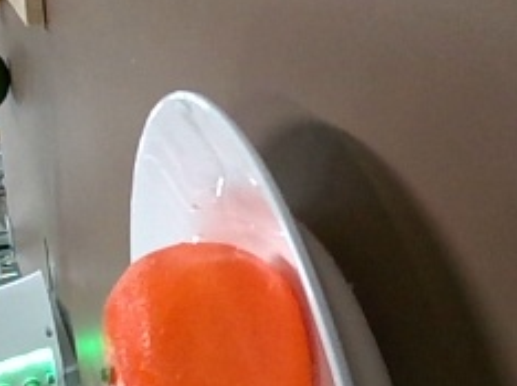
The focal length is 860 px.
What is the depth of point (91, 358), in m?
0.785
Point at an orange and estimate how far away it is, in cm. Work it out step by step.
Position in the image: (206, 329)
Edges: (113, 369), (309, 350)
Size in pixels = sqrt((309 - 113)^2 + (369 - 350)^2) = 197 px
True size ≈ 5.8 cm
Depth = focal length * true size / size in pixels = 860 * 5.8 / 197 = 25.3 cm
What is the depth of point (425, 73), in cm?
19.3
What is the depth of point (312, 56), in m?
0.249
